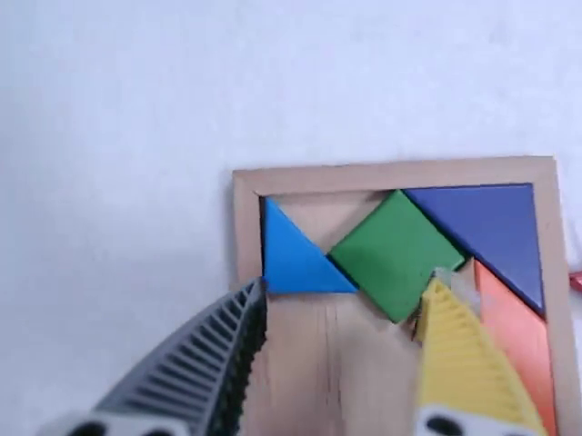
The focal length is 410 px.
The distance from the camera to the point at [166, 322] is 15.8 cm.
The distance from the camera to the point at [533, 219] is 14.7 cm.
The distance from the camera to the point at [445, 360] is 9.4 cm.
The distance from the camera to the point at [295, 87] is 16.2 cm.
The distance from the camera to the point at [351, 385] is 15.4 cm.
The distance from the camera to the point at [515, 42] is 16.1 cm.
